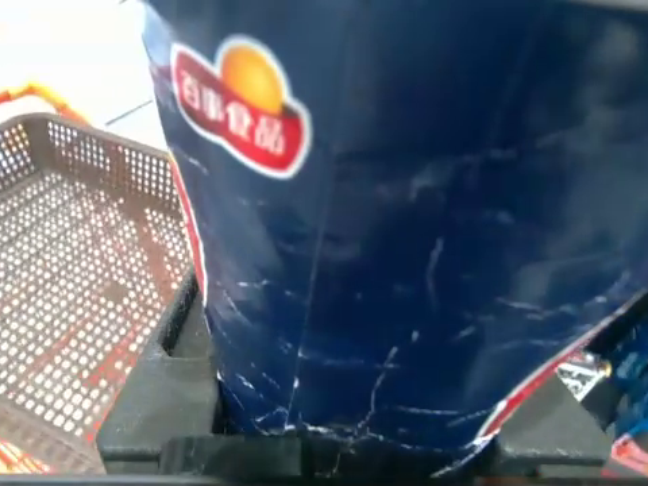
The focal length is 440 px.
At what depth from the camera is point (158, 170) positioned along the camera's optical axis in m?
0.532

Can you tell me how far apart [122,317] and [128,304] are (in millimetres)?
18

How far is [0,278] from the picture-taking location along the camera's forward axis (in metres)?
0.440

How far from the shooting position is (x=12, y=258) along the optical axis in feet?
1.511

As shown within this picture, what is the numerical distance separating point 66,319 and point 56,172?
0.779ft

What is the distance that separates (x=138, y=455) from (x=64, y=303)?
1.452 feet

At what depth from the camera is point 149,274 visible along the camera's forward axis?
18.95 inches

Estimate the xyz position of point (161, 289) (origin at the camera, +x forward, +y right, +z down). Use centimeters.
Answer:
(46.9, -17.2, 5.0)

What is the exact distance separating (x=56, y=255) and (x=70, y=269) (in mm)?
28

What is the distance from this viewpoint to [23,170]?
1.800 feet

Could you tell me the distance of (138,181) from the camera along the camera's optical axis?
550 millimetres

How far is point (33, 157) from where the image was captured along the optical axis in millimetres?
557

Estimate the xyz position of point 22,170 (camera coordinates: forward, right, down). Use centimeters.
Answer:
(54.7, -38.4, -9.2)

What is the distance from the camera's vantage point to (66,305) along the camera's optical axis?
17.15 inches

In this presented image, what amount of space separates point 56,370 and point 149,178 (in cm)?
25.0

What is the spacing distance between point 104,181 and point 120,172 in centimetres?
3.2

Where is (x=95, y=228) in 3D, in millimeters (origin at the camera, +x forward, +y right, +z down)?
(508, -266, -17)

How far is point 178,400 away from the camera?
7.1cm
